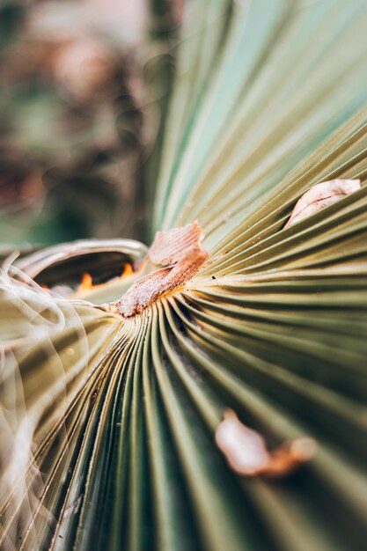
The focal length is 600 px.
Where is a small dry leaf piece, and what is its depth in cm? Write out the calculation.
Pixel: (257, 451)
Edges: (216, 437), (308, 460)
Apparent size = √((308 - 216)² + (460 - 437)²) = 95 px
True size ≈ 4.2 cm
Distance from the camera = focal length × true size / apparent size = 600 × 4.2 / 95 = 26.5 cm
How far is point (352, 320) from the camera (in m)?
0.284
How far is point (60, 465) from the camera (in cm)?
32.7
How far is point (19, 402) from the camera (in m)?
0.326
